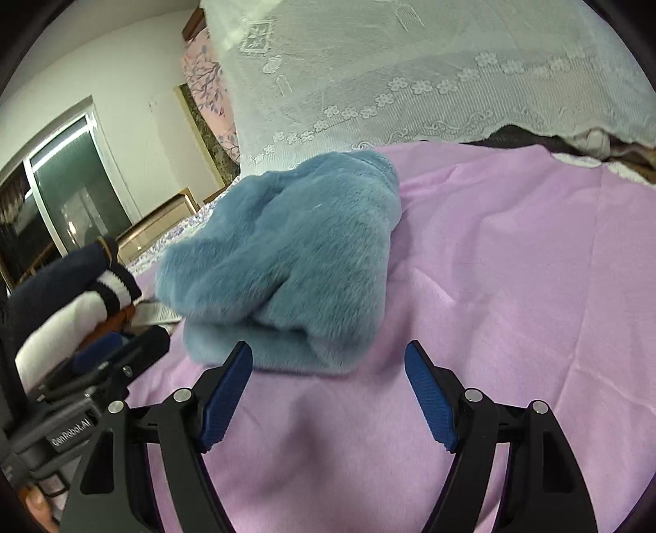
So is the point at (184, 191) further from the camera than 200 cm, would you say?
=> No.
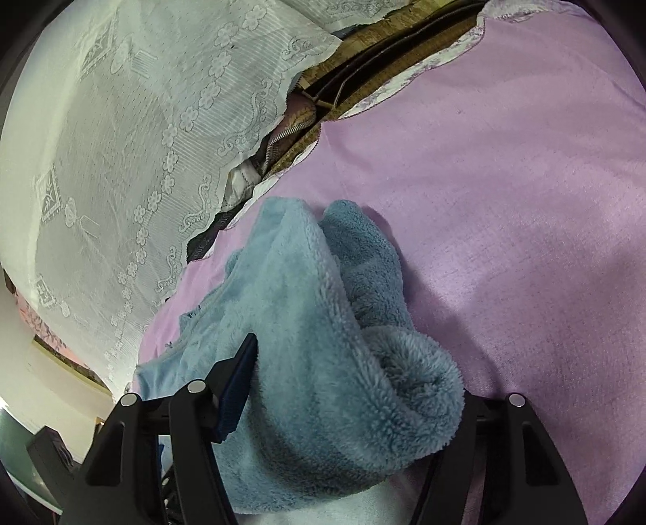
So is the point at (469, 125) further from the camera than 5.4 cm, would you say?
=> Yes.
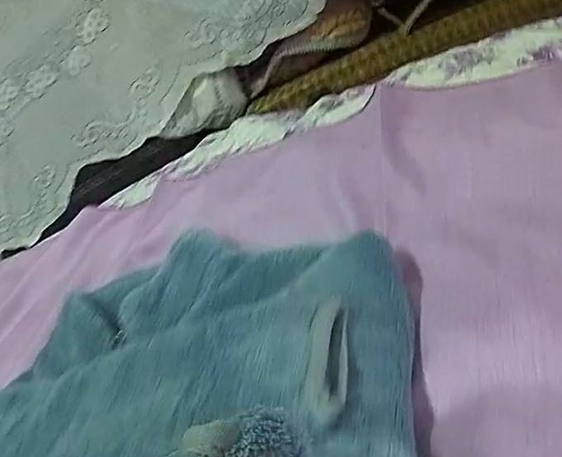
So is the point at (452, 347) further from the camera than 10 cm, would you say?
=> Yes.
